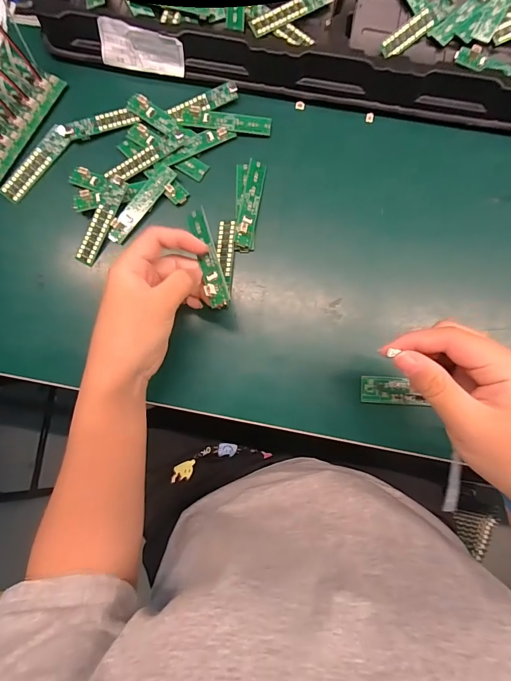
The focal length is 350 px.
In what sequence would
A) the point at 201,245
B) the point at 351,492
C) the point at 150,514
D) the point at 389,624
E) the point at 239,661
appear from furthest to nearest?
the point at 150,514 → the point at 351,492 → the point at 201,245 → the point at 389,624 → the point at 239,661

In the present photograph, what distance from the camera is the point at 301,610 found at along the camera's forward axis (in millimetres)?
209

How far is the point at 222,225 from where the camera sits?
33.1 cm

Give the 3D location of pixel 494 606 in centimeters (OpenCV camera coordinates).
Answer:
(13.8, 15.4, 20.5)

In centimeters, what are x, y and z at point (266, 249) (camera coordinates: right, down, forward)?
(1.0, -8.5, 33.3)

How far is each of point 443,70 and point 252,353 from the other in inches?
11.63

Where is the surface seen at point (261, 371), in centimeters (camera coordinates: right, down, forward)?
(0.5, 2.8, 32.1)

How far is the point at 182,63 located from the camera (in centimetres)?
33.4

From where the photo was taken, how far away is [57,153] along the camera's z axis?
1.128ft

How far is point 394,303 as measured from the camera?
324mm

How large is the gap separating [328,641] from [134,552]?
17.1 cm

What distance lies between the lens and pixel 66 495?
0.859ft

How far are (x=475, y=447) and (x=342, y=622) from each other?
0.416 ft

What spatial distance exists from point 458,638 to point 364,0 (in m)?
0.513

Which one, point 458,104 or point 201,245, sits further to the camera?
point 458,104

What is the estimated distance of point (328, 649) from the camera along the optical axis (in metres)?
0.192

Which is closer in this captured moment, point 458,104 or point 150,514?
point 458,104

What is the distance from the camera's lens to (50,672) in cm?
20.4

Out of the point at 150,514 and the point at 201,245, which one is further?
the point at 150,514

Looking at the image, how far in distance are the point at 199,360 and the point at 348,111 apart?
0.278m

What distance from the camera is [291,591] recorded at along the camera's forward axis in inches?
8.68

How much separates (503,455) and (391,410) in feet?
0.373

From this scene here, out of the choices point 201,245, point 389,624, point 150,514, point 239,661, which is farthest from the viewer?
point 150,514
